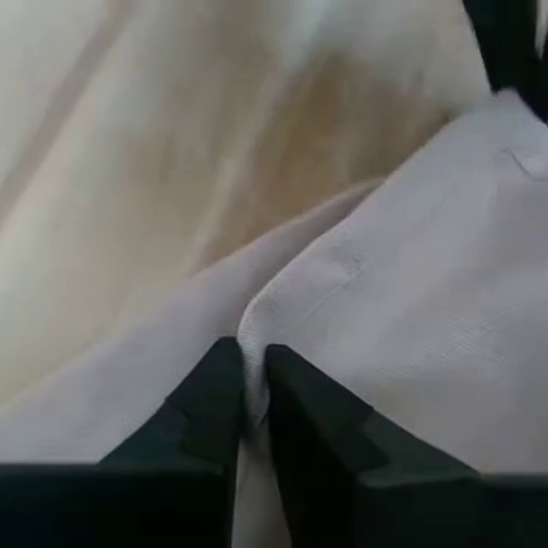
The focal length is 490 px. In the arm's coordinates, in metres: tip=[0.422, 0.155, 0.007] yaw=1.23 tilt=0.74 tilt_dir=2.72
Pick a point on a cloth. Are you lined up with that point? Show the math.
Cloth: pixel (474, 289)
Where the gripper would land if it went straight down: (248, 365)
Gap right in the picture ≈ 0.058 m
Gap up in the picture ≈ 0.019 m
Picture right, in the arm's axes = (cos(yaw), sin(yaw)) = (cos(1.23), sin(1.23)) = (0.334, 0.942)
Picture up, in the arm's axes = (-sin(yaw), cos(yaw)) = (-0.942, 0.334)
Move = gap right * picture right + gap up * picture up = 0.058 * (0.334, 0.942) + 0.019 * (-0.942, 0.334) = (0.001, 0.061) m
Target = tip + move = (0.422, 0.155) + (0.001, 0.061) = (0.423, 0.216) m
Length of the move = sqrt(0.001^2 + 0.061^2) = 0.061 m
Lined up (within 0.02 m)? 0.061 >= 0.02, so no
